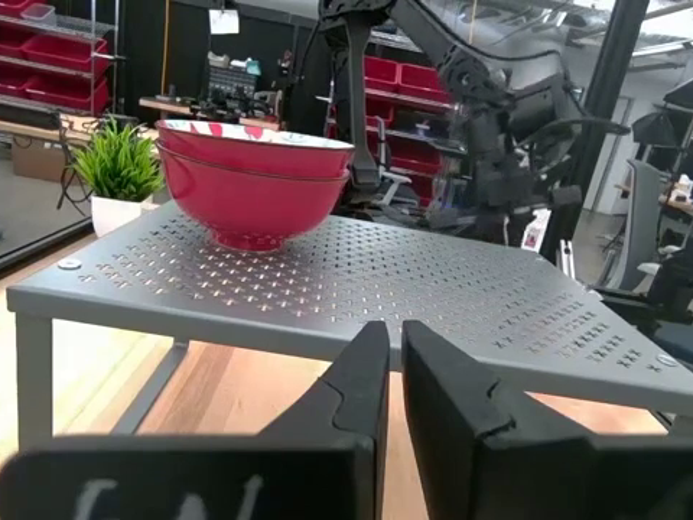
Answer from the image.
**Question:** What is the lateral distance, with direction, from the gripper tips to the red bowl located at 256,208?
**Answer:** left by 6.3 cm

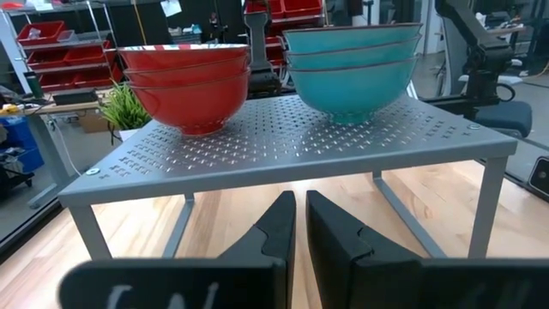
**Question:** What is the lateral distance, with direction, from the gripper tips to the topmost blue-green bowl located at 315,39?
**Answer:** right by 1.9 cm

